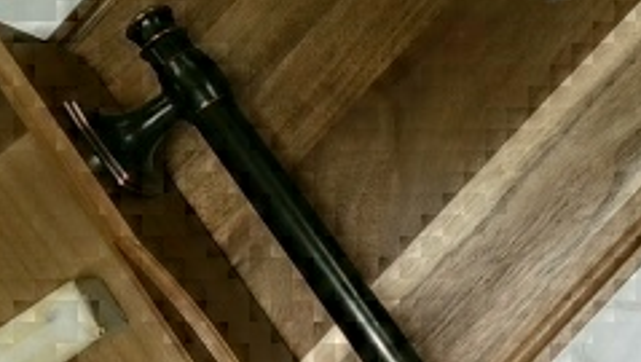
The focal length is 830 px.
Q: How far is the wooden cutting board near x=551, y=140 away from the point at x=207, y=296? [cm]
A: Straight-line distance, the wooden cutting board near x=551, y=140 to the point at x=207, y=296: 18.8 cm.
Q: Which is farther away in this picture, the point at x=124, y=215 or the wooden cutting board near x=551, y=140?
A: For the point at x=124, y=215 versus the wooden cutting board near x=551, y=140, the deeper object is the wooden cutting board near x=551, y=140.
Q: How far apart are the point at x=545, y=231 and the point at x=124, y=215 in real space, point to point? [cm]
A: Between the point at x=545, y=231 and the point at x=124, y=215, the distance is 20.7 cm.
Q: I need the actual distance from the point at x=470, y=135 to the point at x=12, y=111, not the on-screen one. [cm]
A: The distance separating the point at x=470, y=135 and the point at x=12, y=111 is roughly 23.1 cm.
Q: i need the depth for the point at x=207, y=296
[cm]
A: From the look of it, the point at x=207, y=296 is 38.1 cm from the camera.
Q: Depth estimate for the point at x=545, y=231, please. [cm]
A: Measured from the camera, the point at x=545, y=231 is 42.0 cm away.
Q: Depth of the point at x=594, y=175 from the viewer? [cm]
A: From the look of it, the point at x=594, y=175 is 41.6 cm from the camera.
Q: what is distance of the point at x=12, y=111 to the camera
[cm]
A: The point at x=12, y=111 lies at roughly 42.1 cm from the camera.
